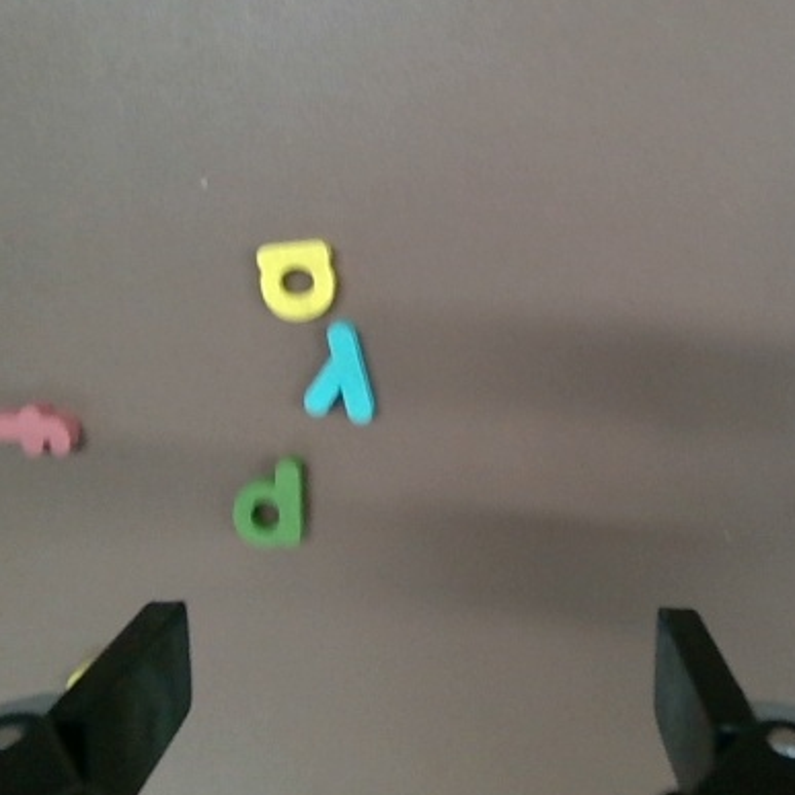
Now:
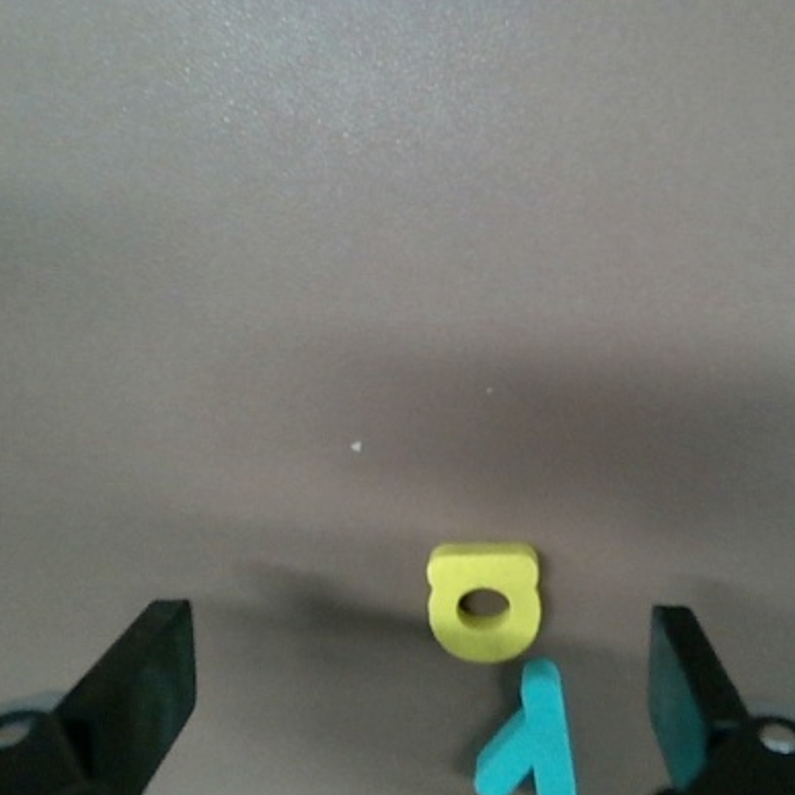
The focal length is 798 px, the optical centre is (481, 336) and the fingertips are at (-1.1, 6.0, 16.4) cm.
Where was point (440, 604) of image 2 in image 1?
[268, 281]
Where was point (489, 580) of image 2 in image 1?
[298, 262]
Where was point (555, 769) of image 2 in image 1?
[357, 389]
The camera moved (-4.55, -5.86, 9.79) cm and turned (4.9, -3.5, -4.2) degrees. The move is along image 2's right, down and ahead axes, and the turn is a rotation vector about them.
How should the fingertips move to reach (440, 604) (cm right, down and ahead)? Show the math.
Match in image 1: (268, 281)
Lens distortion: small
With the camera's turn undone = (268, 281) rotated by (-4.9, 3.5, 4.2) degrees = (322, 336)
Parallax in y = 336 - 604 = -268 px
Pixels from centre = 336 - 336 = 0 px
Depth = (focal length × move down - pixels from centre × move ahead) / parallax = (798 × (-5.86) - 0 × 9.79) / (-268) = (-4676.28 - 0) / (-268) = -4676.28 / (-268) = 17.4 cm
Right of the camera = (x - centre x) × depth / focal length = (440 - 481) × 17.4 / 798 = -0.9 cm
Down from the camera = (y - centre y) × depth / focal length = (604 - 336) × 17.4 / 798 = 5.8 cm
Offset = (right, down, depth) - fingertips = (-0.9, 5.8, 17.4) - (-1.1, 6.0, 16.4) = (0.2, -0.2, 1.0) cm
Would the fingertips close on that exact spot? maybe
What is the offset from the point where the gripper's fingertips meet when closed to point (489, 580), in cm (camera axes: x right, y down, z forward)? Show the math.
Match in image 1: (298, 262)
Lens distortion: small
With the camera's turn undone = (298, 262) rotated by (-4.9, 3.5, 4.2) degrees = (353, 320)
Parallax in y = 320 - 580 = -260 px
Pixels from centre = 320 - 336 = -16 px
Depth = (focal length × move down - pixels from centre × move ahead) / parallax = (798 × (-5.86) - (-16) × 9.79) / (-260) = (-4676.28 - (-156.64)) / (-260) = -4519.64 / (-260) = 17.4 cm
Right of the camera = (x - centre x) × depth / focal length = (489 - 481) × 17.4 / 798 = 0.2 cm
Down from the camera = (y - centre y) × depth / focal length = (580 - 336) × 17.4 / 798 = 5.3 cm
Offset = (right, down, depth) - fingertips = (0.2, 5.3, 17.4) - (-1.1, 6.0, 16.4) = (1.3, -0.7, 1.0) cm
Would the fingertips close on that exact spot? maybe
